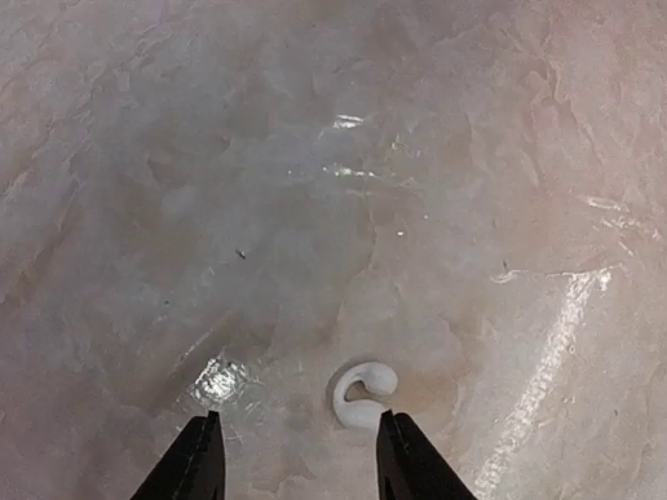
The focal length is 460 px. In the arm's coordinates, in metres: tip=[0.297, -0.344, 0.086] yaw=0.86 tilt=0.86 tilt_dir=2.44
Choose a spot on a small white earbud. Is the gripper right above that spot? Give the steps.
Small white earbud: at (359, 414)
Going straight down, the gripper lands at: (301, 416)
Error right in the picture ≈ 0.023 m
Error up in the picture ≈ 0.000 m
Picture right, in the arm's axes = (cos(yaw), sin(yaw)) = (cos(0.86), sin(0.86)) = (0.652, 0.758)
Picture up, in the arm's axes = (-sin(yaw), cos(yaw)) = (-0.758, 0.652)
Move = error right × picture right + error up × picture up = 0.023 × (0.652, 0.758) + 0.000 × (-0.758, 0.652) = (0.015, 0.017) m
New position = tip + move = (0.297, -0.344) + (0.015, 0.017) = (0.312, -0.327) m
Distance to move = √(0.015² + 0.017²) = 0.023 m
Lined up (within 0.02 m)? 0.023 ≥ 0.02, so no
